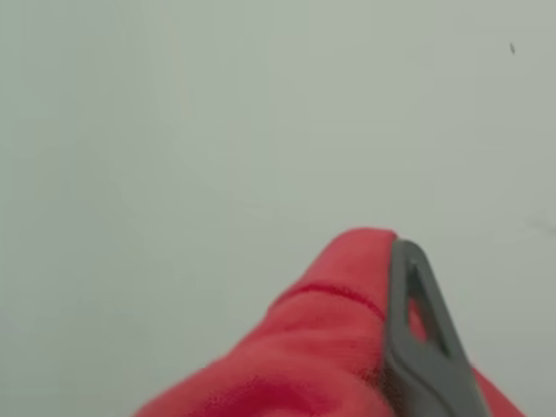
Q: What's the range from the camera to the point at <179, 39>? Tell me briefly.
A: It's roughly 580 millimeters from the lens.
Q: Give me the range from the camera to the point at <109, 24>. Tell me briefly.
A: 595 millimeters.
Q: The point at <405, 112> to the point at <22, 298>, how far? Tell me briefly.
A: Approximately 446 millimeters.
